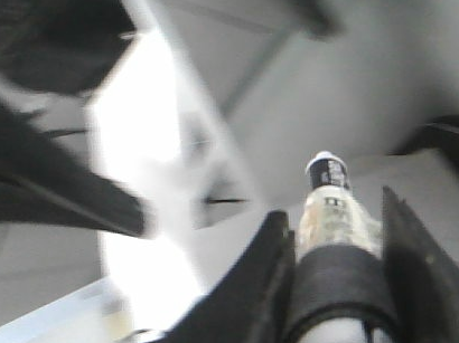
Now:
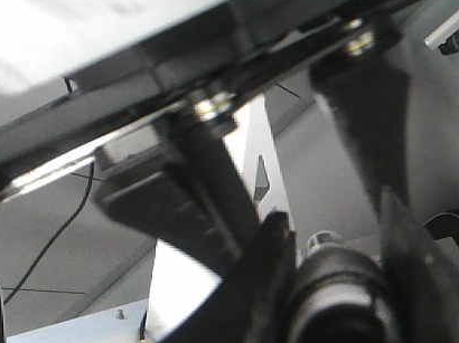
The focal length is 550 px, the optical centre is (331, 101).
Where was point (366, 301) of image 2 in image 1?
moved
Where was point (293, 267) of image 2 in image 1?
on the gripper
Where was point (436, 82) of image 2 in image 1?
out of view
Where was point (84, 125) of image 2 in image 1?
out of view
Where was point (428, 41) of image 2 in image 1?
out of view
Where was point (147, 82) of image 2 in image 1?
out of view
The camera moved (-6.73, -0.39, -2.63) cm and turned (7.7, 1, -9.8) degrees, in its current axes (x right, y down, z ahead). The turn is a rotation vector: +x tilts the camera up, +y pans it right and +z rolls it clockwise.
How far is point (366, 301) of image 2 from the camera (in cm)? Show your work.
In image 1: it moved, so can't triangulate
Depth by eye ≈ 8.4 cm
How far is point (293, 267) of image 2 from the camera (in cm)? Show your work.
In image 1: it moves with the camera, so can't triangulate
Depth by eye ≈ 9.7 cm
